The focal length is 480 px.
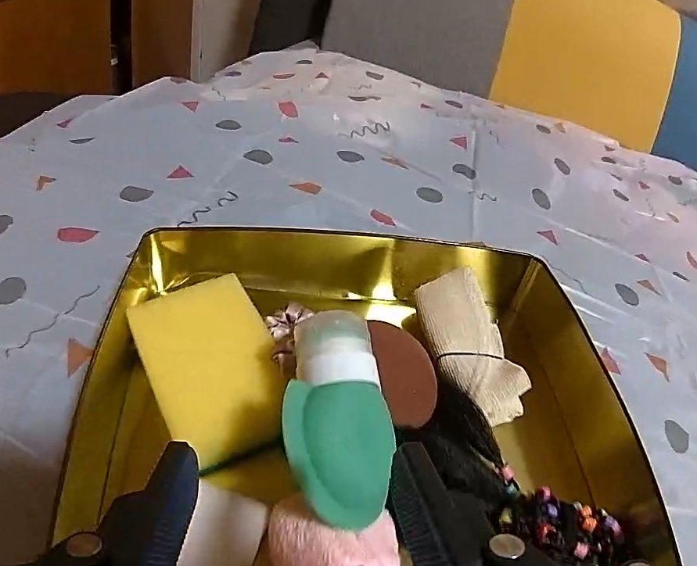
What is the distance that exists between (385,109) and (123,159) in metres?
0.35

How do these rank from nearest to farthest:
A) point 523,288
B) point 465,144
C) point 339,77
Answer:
point 523,288, point 465,144, point 339,77

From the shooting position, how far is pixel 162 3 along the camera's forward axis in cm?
106.7

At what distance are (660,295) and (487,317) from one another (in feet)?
0.96

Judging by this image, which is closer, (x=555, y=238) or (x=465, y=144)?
(x=555, y=238)

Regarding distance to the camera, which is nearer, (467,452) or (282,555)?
(282,555)

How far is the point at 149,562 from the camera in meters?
0.07

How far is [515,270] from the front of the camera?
1.094 feet

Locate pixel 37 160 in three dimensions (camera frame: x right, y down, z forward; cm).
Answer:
(-32.0, -13.7, 41.8)

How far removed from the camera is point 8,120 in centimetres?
51.4

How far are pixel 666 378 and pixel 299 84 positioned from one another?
2.085 feet

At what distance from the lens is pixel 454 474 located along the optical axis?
202 millimetres

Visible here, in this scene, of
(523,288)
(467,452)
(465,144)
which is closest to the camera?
(467,452)

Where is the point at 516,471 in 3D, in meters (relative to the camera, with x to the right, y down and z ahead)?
(0.099, 0.105, 0.249)

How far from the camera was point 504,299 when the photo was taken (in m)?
0.35

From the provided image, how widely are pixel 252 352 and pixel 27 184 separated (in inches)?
12.88

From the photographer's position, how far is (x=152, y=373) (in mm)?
223

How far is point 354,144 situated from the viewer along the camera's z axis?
0.55 metres

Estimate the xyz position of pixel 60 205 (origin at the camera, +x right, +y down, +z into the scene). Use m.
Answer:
(-0.251, -0.073, 0.367)

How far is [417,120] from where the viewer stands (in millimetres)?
621

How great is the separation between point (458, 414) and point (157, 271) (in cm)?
20.5

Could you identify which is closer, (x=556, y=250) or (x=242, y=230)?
(x=242, y=230)

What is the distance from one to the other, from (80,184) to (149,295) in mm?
189
